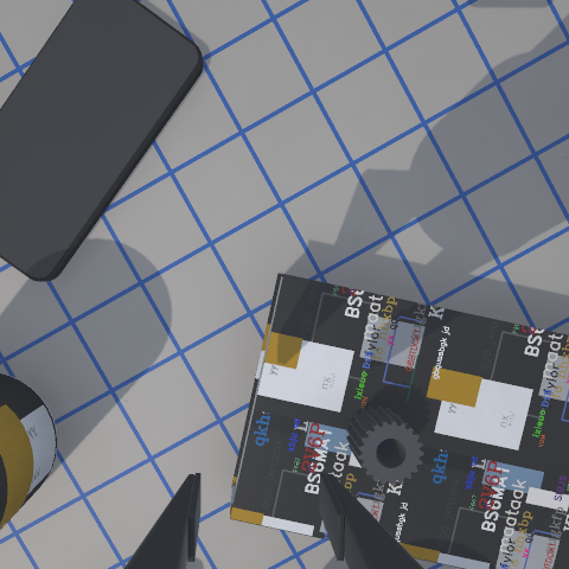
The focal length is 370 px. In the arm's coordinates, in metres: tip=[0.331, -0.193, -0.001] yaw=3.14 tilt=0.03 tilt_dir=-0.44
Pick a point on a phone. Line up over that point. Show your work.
Phone: at (71, 134)
Where the gripper would land: (254, 423)
Offset right in the picture ≈ -0.093 m
Offset up in the picture ≈ 0.138 m
Picture right, in the arm's axes = (cos(yaw), sin(yaw)) = (cos(3.14), sin(3.14)) = (-1.000, 0.002)
Picture up, in the arm's axes = (-sin(yaw), cos(yaw)) = (-0.002, -1.000)
Move = offset right × picture right + offset up × picture up = -0.093 × (-1.000, 0.002) + 0.138 × (-0.002, -1.000) = (0.093, -0.138) m
Target = tip + move = (0.331, -0.193) + (0.093, -0.138) = (0.424, -0.331) m
Length of the move = √(0.093² + (-0.138)²) = 0.166 m
Already lined up (within 0.02 m)? 0.166 ≥ 0.02, so no
